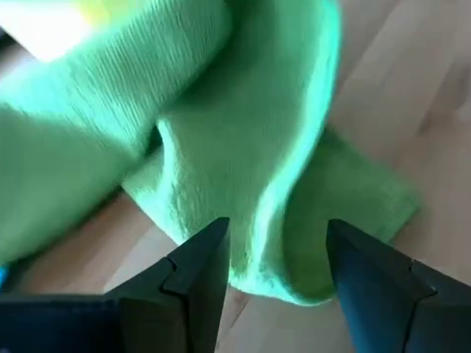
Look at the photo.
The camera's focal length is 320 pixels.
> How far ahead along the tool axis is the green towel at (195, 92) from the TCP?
8.1 cm
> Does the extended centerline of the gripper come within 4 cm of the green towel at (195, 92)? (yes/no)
no
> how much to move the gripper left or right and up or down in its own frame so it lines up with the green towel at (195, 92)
left: 4.3 cm; up: 4.1 cm
